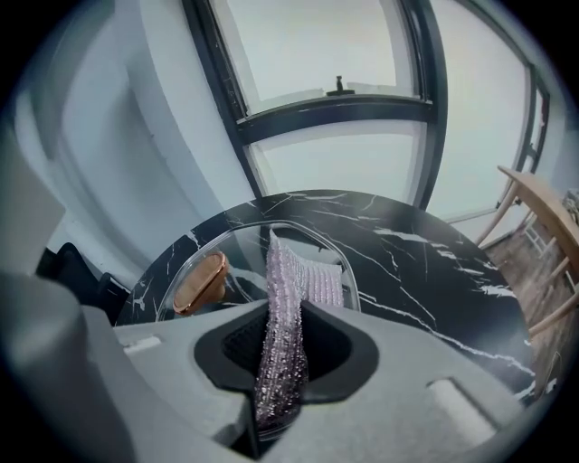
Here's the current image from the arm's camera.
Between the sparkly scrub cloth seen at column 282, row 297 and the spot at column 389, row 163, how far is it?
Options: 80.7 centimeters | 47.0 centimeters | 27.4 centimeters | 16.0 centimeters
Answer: 80.7 centimeters
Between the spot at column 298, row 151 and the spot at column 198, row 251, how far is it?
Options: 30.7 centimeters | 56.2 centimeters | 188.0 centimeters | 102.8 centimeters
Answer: 56.2 centimeters
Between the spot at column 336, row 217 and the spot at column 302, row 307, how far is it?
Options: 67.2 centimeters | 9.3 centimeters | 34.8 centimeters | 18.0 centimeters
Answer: 18.0 centimeters
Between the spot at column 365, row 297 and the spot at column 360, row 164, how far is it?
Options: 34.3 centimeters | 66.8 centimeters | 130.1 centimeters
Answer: 66.8 centimeters
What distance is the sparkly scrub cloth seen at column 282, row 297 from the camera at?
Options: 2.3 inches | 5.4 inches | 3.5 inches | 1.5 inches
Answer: 3.5 inches
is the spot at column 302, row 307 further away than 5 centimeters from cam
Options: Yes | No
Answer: Yes
